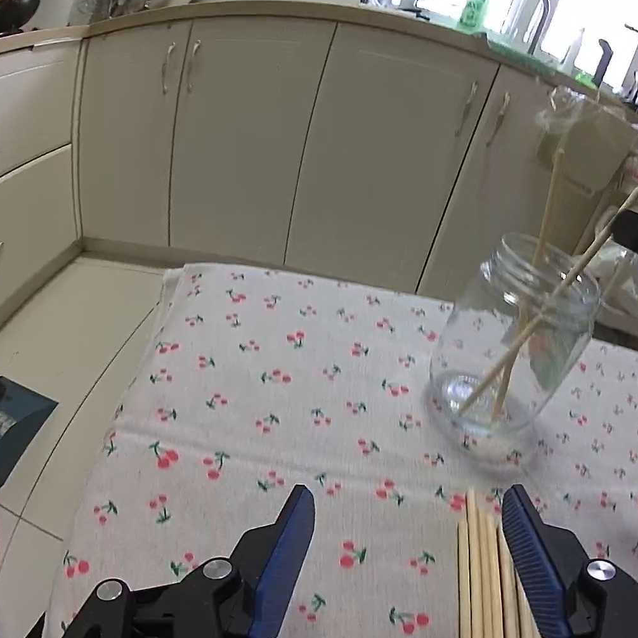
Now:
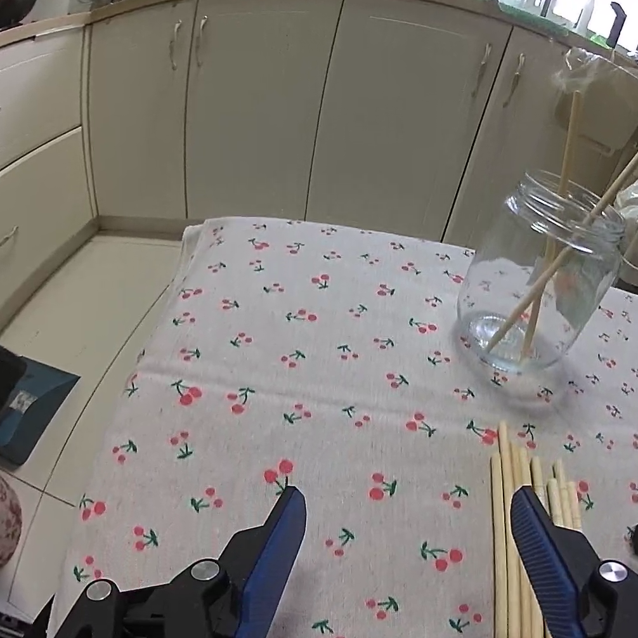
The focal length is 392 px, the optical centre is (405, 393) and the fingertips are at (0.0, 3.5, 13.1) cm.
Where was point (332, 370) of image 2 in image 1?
[304, 436]
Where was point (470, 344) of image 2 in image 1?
[442, 406]
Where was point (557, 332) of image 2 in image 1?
[530, 391]
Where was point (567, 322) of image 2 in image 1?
[539, 384]
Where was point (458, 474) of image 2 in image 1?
[425, 541]
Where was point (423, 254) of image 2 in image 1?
[398, 309]
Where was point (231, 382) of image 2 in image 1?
[207, 445]
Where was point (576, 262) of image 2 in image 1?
[549, 328]
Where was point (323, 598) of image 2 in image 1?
out of view
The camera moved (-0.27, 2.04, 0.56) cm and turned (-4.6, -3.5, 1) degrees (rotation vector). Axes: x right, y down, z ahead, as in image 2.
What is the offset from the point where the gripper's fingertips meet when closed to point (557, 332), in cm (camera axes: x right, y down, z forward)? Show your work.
Match in image 1: (530, 391)
Lens distortion: too large to triangulate
Depth ≈ 22.1 cm
Right of the camera ≈ 9.2 cm
Down from the camera ≈ -3.7 cm
From the fingertips = (right, down, depth) - fingertips = (9.2, -3.7, 22.1) - (0.0, 3.5, 13.1) = (9.2, -7.2, 9.0) cm
Is that point where the fingertips would close? no
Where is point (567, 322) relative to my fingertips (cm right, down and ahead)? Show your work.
Match in image 1: (539, 384)
Lens distortion: too large to triangulate
Depth ≈ 21.5 cm
Right of the camera ≈ 9.6 cm
Down from the camera ≈ -4.2 cm
From the fingertips = (right, down, depth) - fingertips = (9.6, -4.2, 21.5) - (0.0, 3.5, 13.1) = (9.6, -7.7, 8.4) cm
Is that point where the fingertips would close? no
